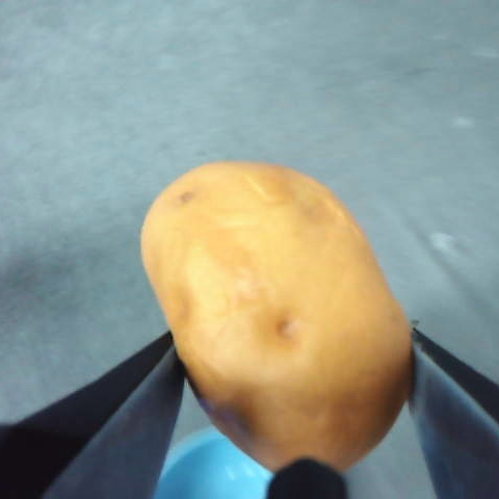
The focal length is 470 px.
camera-to-bowl distance ... 14 inches
width (the potato) ... 2 inches
the potato long side ... 3 inches
